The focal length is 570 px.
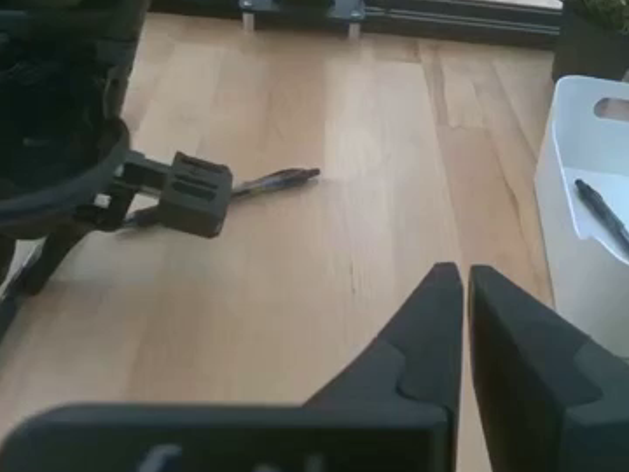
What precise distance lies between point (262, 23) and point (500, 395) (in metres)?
0.545

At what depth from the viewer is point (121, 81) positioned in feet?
0.877

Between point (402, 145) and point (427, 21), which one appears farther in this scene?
point (427, 21)

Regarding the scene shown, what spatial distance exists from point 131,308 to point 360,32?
38.1cm

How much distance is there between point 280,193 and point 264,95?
124 millimetres

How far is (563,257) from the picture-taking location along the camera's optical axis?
0.324 meters

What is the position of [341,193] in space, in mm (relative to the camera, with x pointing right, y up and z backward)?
(20, 31, -405)

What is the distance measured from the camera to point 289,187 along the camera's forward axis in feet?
1.330

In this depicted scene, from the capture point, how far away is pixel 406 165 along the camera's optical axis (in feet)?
1.407

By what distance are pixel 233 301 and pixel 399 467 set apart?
0.304 m

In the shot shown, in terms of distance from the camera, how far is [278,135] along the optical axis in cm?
44.8

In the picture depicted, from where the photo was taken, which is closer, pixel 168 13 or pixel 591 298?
pixel 591 298

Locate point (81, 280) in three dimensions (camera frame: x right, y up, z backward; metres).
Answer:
(-0.129, -0.024, -0.343)

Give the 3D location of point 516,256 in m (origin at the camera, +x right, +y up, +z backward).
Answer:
(0.135, -0.014, -0.367)

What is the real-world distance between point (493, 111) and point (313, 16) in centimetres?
20.3

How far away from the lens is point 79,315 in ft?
1.072

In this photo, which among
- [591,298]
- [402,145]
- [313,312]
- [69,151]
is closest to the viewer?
[69,151]

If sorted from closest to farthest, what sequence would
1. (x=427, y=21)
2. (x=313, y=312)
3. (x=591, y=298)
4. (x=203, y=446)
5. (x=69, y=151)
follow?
(x=203, y=446), (x=69, y=151), (x=591, y=298), (x=313, y=312), (x=427, y=21)

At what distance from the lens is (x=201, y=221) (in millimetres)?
320

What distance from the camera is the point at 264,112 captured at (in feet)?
1.536

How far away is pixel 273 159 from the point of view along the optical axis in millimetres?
427

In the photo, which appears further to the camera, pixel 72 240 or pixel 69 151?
pixel 72 240

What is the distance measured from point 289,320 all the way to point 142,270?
9.2 centimetres
